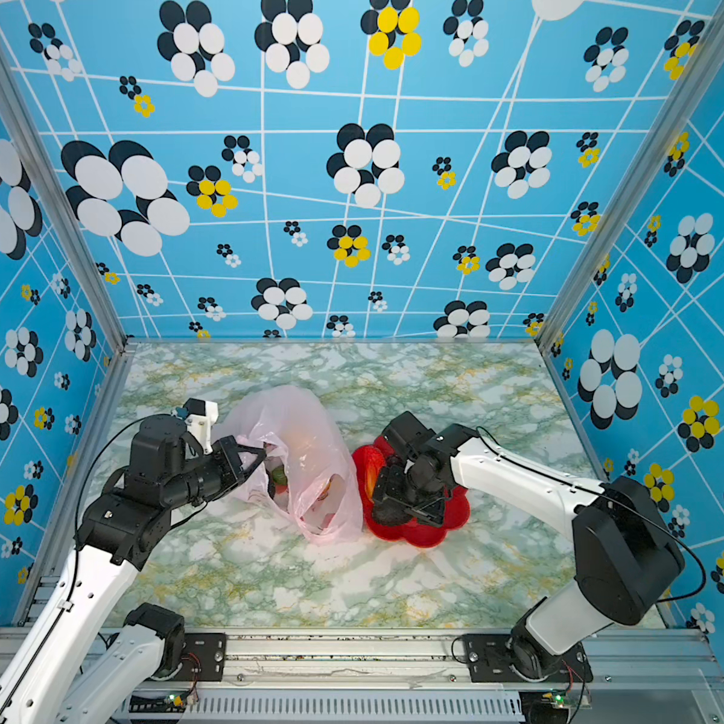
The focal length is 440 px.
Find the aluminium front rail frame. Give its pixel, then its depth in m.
(271, 677), 0.740 m
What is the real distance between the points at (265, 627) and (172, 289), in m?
0.807
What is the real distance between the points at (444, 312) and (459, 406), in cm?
27.4
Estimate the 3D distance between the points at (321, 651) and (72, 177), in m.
1.032
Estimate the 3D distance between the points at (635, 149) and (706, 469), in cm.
61.7
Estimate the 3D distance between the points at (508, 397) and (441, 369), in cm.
17.5
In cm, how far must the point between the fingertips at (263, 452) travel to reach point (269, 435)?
7.0
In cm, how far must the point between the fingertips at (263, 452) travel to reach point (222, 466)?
10.3
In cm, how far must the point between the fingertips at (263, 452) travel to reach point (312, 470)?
15.4
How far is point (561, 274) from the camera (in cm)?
111.2
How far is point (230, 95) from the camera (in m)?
0.802
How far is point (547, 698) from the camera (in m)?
0.719
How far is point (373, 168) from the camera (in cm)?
91.4
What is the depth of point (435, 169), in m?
0.912
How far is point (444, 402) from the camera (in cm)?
109.7
